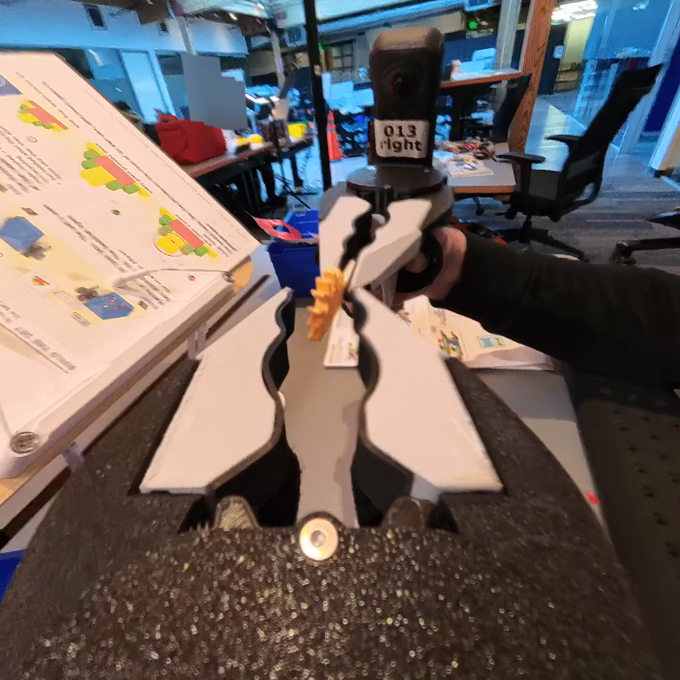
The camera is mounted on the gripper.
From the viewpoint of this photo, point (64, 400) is 19.0 centimeters away.
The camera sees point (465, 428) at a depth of 7.6 centimeters.
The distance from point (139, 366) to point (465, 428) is 23.4 centimeters.
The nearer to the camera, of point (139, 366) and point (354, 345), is point (139, 366).
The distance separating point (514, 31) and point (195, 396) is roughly 650.3 centimeters.
